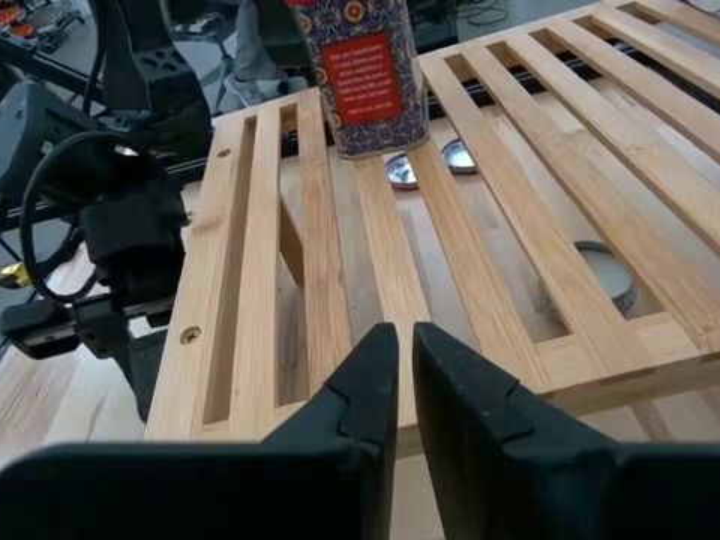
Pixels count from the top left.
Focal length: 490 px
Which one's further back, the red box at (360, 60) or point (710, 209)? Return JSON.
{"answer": "red box at (360, 60)"}
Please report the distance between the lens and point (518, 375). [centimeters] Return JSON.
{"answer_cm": 13.6}
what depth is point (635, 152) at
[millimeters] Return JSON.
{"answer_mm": 192}
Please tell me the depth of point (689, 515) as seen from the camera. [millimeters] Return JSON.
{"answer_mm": 35}
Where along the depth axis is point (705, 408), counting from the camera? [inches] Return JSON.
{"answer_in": 10.9}
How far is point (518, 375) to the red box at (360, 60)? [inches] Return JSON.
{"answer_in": 5.9}
